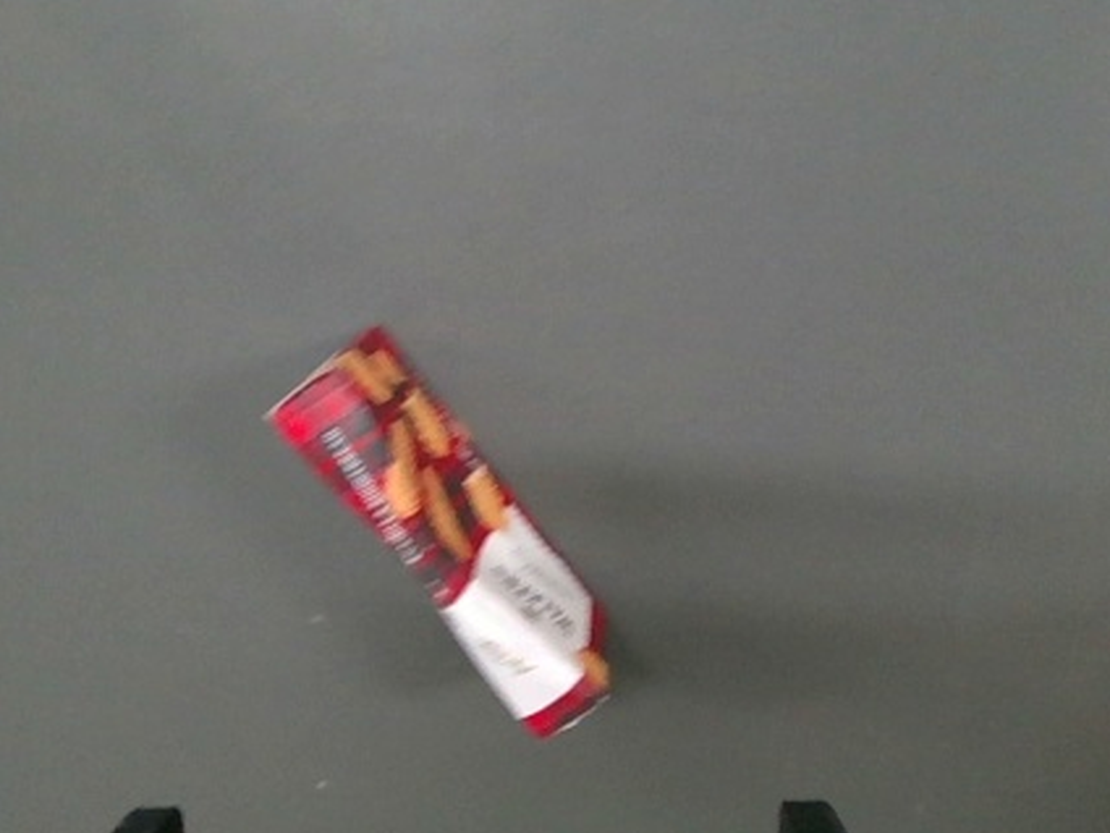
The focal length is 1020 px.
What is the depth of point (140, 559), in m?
0.595
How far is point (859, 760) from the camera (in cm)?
62.4
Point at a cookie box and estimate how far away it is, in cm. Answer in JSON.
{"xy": [441, 533], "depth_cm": 49.6}
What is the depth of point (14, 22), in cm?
50.9
